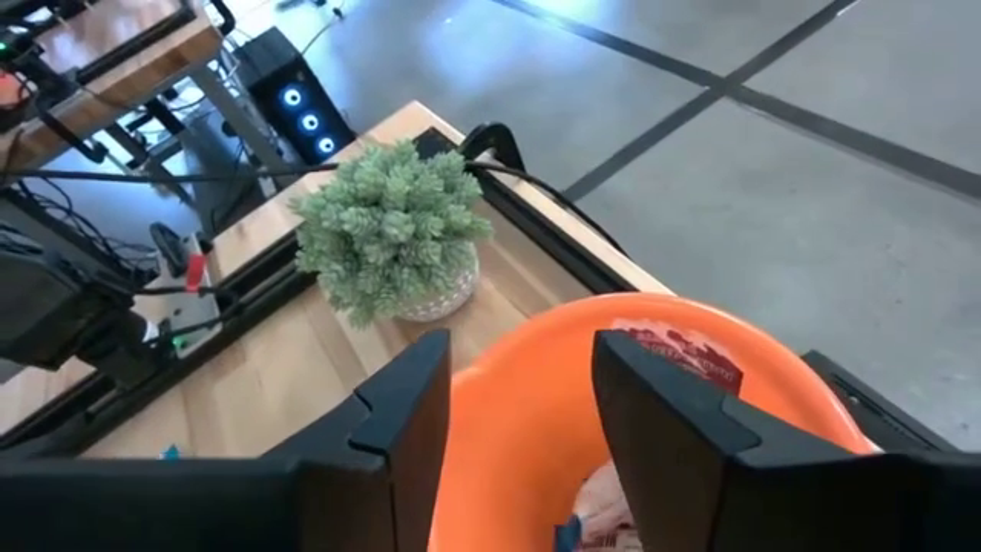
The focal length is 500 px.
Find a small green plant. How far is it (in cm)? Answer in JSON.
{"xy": [390, 229], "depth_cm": 33.6}
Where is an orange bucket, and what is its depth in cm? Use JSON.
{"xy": [526, 443], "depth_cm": 26.5}
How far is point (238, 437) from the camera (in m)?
0.433
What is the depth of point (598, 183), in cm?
168.0
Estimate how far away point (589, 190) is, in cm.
166.8
